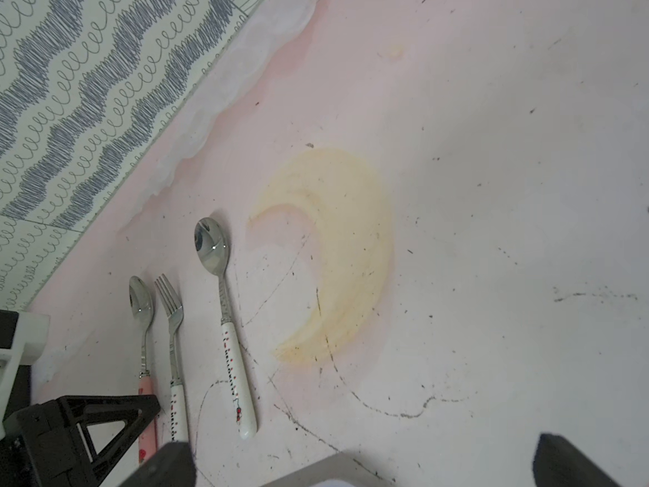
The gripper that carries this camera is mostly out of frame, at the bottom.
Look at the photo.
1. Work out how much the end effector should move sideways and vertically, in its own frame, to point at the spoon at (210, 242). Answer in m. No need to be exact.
0.13 metres left and 0.05 metres down
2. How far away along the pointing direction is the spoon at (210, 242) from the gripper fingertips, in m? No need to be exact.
approximately 0.23 metres
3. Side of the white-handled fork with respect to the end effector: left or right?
left
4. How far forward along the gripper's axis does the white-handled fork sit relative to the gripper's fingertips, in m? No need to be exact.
approximately 0.25 metres
